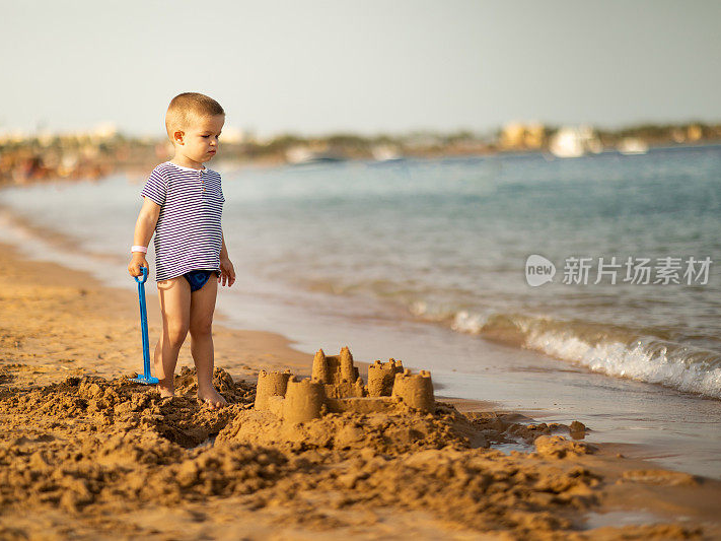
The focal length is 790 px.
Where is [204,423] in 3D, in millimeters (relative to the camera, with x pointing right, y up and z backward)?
(-762, -747, -3863)

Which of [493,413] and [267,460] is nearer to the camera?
[267,460]

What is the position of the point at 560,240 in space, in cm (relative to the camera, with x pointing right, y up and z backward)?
(372, 57, -1489)

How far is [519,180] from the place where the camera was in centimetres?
5269

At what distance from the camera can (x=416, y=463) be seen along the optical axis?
3.06 m

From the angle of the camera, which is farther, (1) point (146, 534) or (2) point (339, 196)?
(2) point (339, 196)

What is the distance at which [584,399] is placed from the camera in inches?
187

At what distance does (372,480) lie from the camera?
2912 millimetres

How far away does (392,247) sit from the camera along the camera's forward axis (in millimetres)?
14014

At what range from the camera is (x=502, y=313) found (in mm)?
7481

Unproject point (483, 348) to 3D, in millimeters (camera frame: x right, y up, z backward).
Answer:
(994, -633, -6462)

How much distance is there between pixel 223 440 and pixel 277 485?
78 cm

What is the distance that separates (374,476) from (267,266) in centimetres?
919

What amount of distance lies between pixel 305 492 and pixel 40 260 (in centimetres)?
1061

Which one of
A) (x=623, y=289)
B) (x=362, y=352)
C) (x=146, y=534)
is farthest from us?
(x=623, y=289)

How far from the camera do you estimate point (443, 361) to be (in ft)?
19.3

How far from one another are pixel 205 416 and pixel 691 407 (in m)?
2.74

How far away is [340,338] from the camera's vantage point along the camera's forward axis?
6705 millimetres

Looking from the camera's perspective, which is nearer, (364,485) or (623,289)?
(364,485)

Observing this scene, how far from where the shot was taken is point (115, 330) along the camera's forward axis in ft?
21.5

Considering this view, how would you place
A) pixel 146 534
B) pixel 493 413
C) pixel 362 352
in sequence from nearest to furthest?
pixel 146 534 < pixel 493 413 < pixel 362 352

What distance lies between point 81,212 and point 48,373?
75.6 ft

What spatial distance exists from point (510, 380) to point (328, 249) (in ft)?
29.0
